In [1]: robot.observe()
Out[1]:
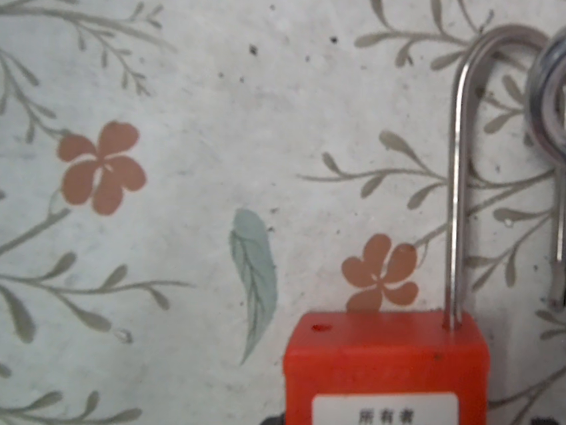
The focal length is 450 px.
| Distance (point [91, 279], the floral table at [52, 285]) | 0.8 cm. |
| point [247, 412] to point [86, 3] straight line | 8.9 cm. |
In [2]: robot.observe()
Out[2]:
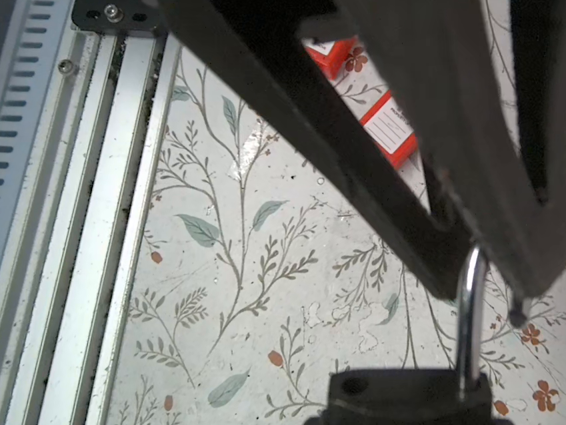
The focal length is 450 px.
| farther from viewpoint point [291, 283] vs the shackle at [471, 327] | Point [291, 283]. |
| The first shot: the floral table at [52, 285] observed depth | 11.6 cm. |
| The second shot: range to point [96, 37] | 38.6 cm. |
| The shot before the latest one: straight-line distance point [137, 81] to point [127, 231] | 3.0 cm. |
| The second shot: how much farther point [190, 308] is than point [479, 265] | 24.7 cm. |
